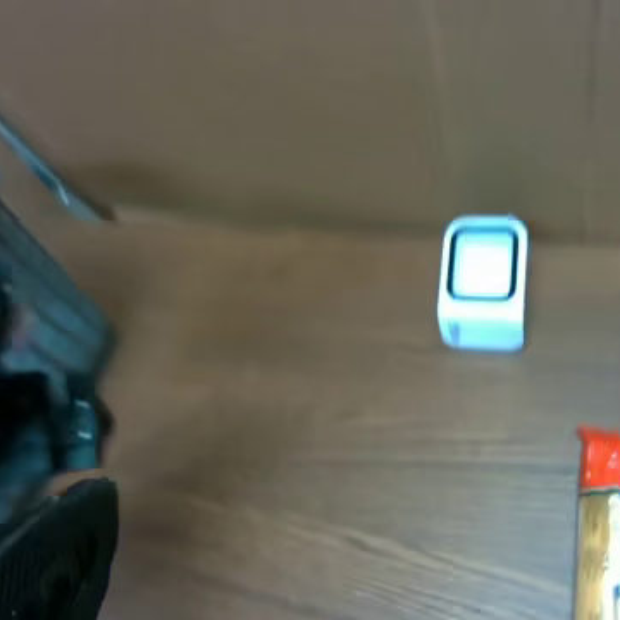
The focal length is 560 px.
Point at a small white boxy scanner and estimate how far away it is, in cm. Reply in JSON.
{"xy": [484, 264], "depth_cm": 58.1}
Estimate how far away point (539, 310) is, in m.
0.624
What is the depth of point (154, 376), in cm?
70.9
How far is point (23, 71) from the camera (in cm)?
70.0
